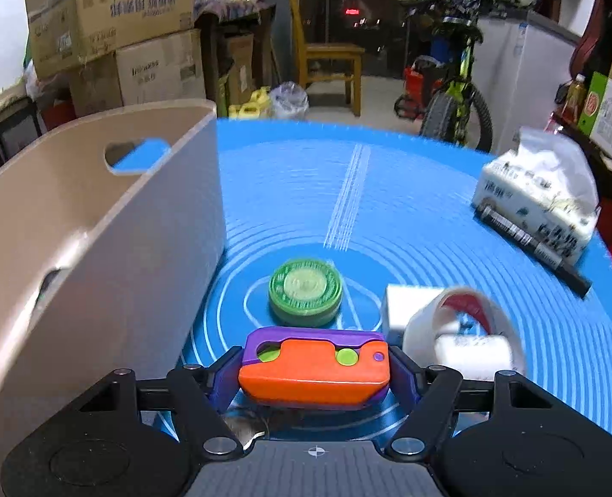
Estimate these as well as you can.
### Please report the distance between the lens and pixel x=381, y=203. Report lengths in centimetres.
31.2 centimetres

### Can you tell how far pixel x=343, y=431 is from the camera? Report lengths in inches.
6.0 inches

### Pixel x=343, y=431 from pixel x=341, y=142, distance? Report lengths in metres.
0.366 metres

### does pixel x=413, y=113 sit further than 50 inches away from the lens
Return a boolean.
False

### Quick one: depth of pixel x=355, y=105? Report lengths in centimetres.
179.4 centimetres

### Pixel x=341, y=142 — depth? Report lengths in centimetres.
42.2 centimetres

